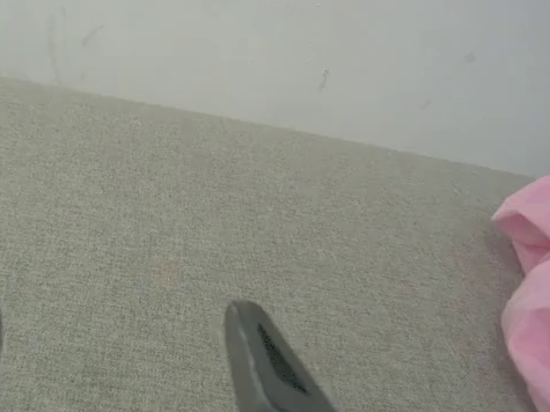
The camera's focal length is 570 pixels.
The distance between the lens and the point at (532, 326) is 9 inches.
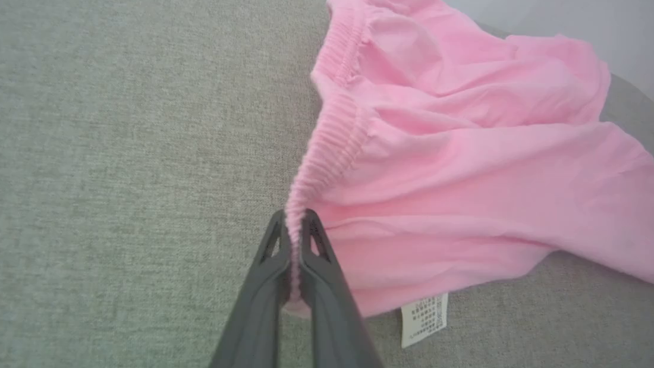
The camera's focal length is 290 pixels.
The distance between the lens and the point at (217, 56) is 7 inches.
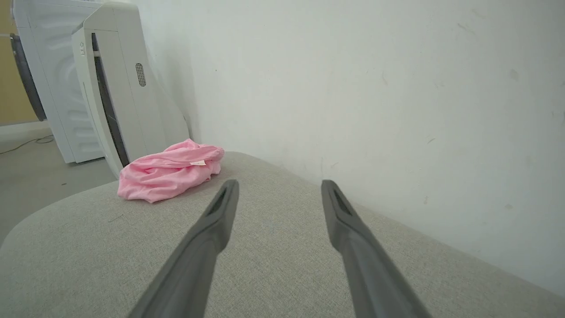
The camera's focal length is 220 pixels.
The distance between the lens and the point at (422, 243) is 12 inches.
